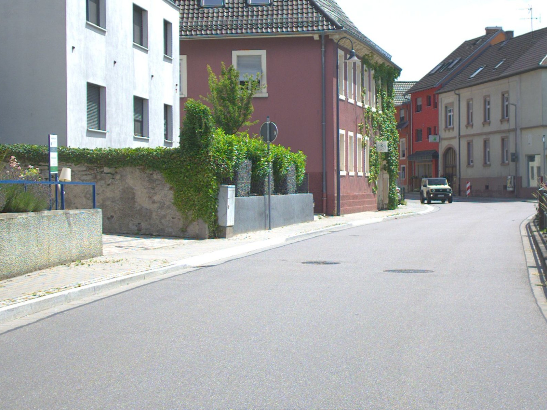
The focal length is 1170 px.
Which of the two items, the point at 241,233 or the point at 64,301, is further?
the point at 241,233

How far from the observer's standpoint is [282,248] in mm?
24365

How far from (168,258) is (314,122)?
1070 inches

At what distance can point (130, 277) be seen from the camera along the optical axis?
16.4 m

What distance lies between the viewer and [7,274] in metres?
15.2

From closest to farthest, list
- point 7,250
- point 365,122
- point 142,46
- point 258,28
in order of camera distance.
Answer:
point 7,250 < point 142,46 < point 258,28 < point 365,122

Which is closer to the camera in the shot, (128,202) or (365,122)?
(128,202)

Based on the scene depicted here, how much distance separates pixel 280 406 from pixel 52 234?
10.2 meters

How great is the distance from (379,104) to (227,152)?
91.1ft

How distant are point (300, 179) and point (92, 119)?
9.51 m

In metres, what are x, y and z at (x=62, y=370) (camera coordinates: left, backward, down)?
(1.63, -9.09, 1.27)

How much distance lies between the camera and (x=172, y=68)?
39.6m

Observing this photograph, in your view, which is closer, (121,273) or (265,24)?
(121,273)

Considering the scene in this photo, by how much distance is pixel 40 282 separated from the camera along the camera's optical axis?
1527 centimetres

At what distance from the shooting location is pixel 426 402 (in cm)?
793

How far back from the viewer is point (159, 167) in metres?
27.7

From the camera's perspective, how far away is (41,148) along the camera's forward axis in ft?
90.1

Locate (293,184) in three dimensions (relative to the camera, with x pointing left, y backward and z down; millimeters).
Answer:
(-649, -38201, -658)

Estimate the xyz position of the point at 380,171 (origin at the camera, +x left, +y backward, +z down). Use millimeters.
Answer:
(-5005, -54733, -1563)

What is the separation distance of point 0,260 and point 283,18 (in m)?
33.6

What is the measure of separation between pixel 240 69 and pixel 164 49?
10.6 ft

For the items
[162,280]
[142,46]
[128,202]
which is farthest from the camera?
[142,46]

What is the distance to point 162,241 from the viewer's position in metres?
25.5
